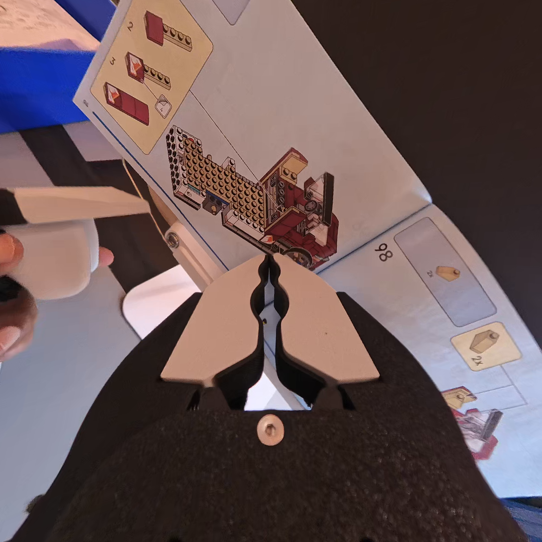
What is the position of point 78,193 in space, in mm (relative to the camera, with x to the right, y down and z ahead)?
(-98, -39, 116)

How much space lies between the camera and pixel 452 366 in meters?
0.117

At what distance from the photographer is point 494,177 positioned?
95 mm

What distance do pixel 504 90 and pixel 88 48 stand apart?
0.449 metres

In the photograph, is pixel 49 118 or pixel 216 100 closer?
pixel 216 100

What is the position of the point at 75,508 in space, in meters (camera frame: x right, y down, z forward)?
(-0.034, 0.041, 0.039)

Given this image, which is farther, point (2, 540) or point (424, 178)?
point (2, 540)

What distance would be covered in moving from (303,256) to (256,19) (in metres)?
0.111

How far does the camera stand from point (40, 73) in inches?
9.46

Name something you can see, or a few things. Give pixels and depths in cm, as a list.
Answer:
- blue bin (38, 88): 25.1 cm

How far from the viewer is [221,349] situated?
72 millimetres

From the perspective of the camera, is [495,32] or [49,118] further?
[49,118]

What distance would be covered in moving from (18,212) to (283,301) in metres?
0.123

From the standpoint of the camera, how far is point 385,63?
0.308 ft

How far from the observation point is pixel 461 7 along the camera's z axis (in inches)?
3.22

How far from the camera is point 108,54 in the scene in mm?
126

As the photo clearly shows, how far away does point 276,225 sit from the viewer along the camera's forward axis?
5.11 inches

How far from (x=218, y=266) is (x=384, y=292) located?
10.3 cm
